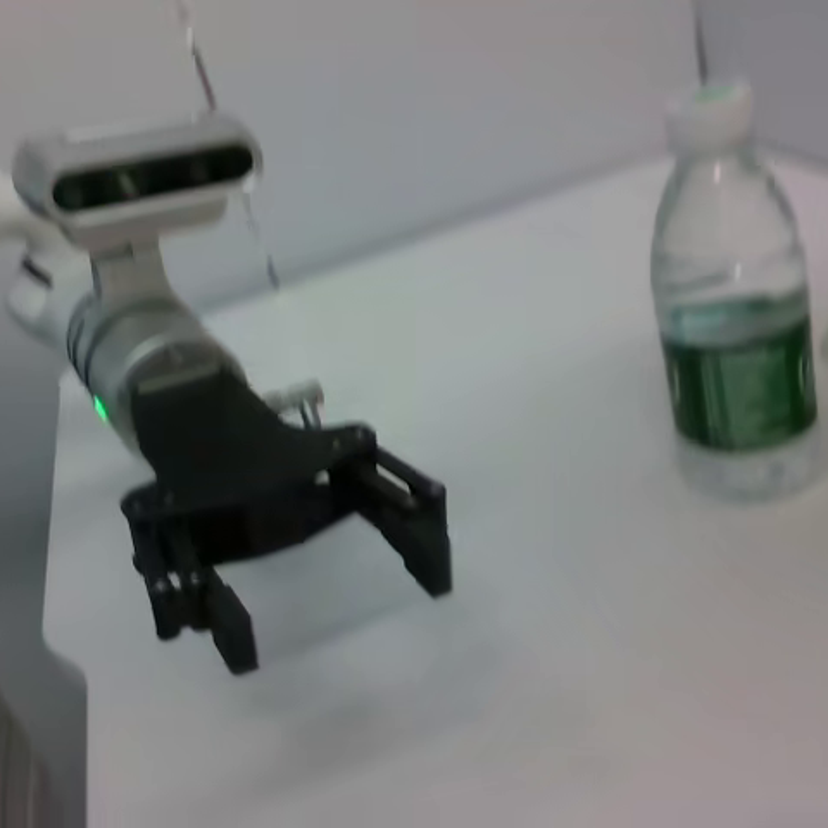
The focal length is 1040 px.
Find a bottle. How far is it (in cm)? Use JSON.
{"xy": [728, 275], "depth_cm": 41.3}
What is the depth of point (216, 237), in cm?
87.9
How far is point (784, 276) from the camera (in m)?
0.411
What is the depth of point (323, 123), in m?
0.853
